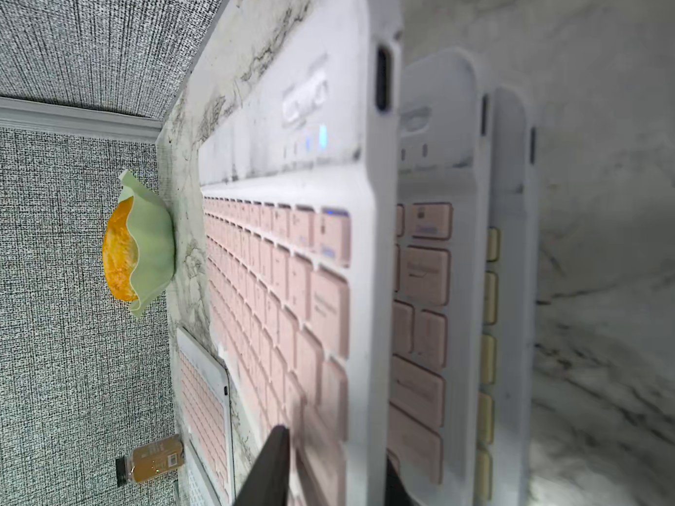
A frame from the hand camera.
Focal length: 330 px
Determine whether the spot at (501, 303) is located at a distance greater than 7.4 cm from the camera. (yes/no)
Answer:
Yes.
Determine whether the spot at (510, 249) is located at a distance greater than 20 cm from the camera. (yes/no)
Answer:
No.
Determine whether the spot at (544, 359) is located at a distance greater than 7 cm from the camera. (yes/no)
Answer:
Yes.
